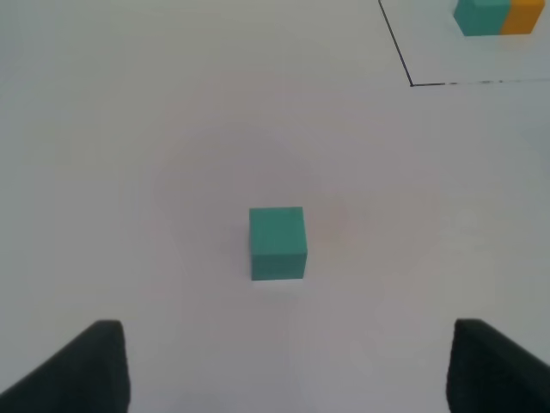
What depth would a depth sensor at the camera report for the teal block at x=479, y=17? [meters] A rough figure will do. 0.52
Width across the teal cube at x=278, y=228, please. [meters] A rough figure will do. 0.04
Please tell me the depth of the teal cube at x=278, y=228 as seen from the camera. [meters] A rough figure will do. 0.34
